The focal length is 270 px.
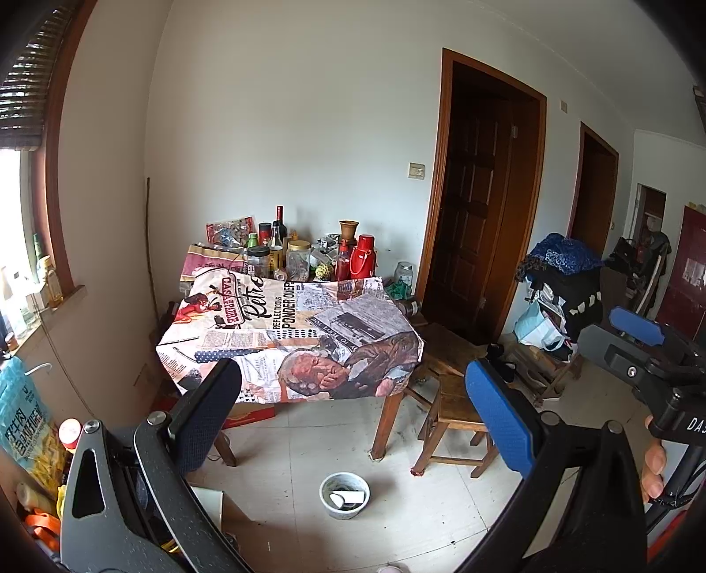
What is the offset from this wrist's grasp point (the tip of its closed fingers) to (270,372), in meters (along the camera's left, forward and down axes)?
(0.221, 0.548, 0.203)

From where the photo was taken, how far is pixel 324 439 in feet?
3.71

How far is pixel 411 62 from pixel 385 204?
31.16 inches

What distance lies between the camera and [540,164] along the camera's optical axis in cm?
134.8

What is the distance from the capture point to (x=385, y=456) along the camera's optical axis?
1.06 m

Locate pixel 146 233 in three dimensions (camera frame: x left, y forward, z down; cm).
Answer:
(105.5, 107.4, -25.7)

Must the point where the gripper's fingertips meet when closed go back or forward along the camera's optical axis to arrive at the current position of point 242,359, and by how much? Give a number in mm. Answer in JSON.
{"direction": "forward", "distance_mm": 515}

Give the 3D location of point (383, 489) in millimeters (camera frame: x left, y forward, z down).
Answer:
(-127, 902, 877)

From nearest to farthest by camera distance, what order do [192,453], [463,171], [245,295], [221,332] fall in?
[192,453], [221,332], [245,295], [463,171]

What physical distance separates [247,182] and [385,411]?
1.14m

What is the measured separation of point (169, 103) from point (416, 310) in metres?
1.65

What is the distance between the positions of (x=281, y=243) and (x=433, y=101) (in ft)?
3.45

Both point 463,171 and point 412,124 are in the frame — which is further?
point 463,171

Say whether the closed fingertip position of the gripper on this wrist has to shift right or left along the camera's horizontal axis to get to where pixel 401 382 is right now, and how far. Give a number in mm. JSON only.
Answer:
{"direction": "right", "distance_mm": 149}

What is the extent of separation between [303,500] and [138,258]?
51.91 inches

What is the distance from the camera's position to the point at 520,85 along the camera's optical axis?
3.622 ft

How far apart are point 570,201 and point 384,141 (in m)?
1.58

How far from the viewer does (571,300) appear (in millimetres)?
1250

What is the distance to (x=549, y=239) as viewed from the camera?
62.11 inches

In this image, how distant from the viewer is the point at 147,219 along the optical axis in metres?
1.06

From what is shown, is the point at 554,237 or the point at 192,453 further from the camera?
the point at 554,237

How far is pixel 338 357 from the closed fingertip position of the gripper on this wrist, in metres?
0.59

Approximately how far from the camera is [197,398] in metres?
0.08

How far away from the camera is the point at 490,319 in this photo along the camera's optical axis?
1.95 meters

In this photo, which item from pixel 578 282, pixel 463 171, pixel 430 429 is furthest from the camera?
pixel 463 171

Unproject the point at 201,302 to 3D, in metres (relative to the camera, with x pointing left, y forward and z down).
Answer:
(0.513, 0.815, 0.064)

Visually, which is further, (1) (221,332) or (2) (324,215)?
(2) (324,215)
